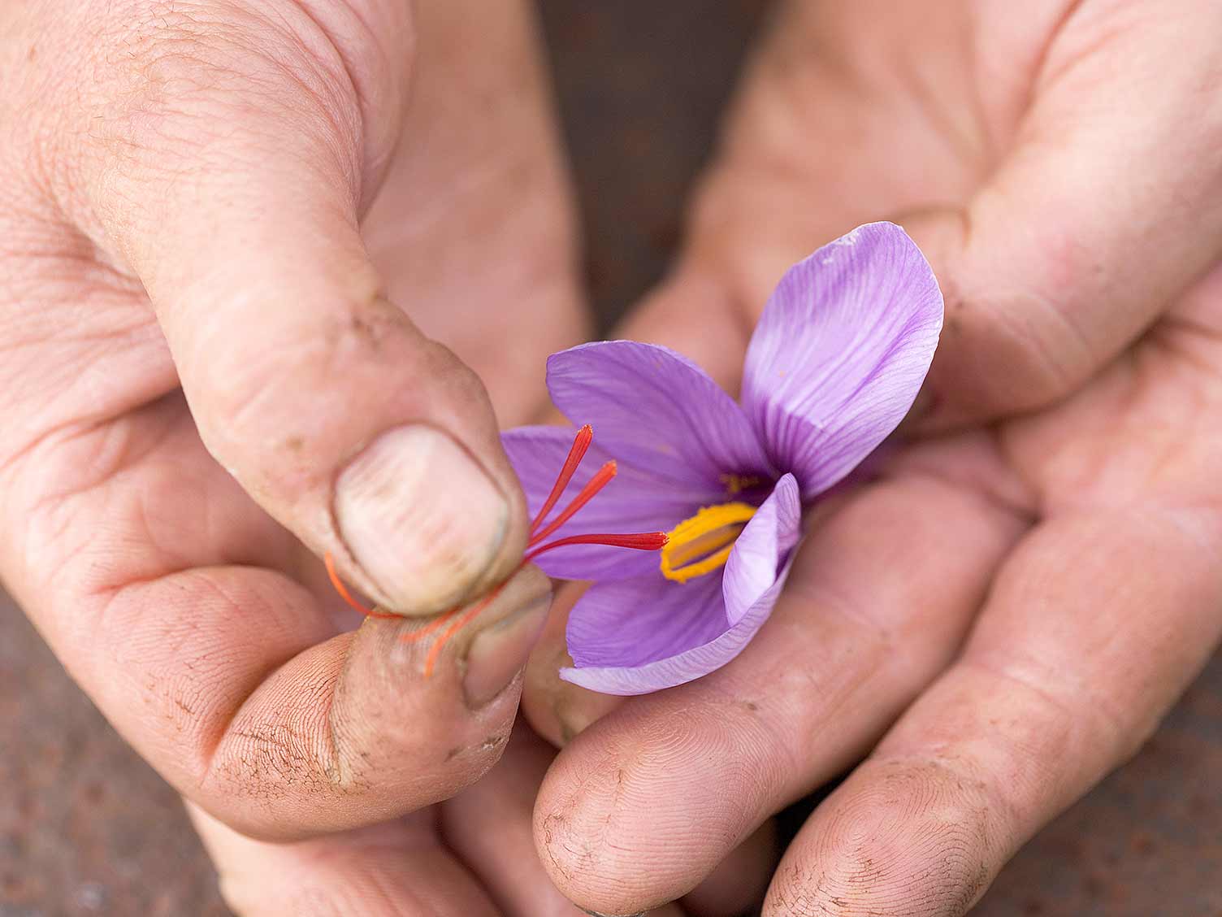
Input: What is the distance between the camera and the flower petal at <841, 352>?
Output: Roughly 15.3 cm.
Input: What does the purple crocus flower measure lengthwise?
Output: I'd put the purple crocus flower at 5.0 cm.
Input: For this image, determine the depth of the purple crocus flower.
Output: Depth: 16.6 cm.
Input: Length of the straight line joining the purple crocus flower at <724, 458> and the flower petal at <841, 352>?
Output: Somewhere around 1.8 cm.
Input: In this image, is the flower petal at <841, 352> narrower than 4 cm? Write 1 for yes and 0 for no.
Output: 1
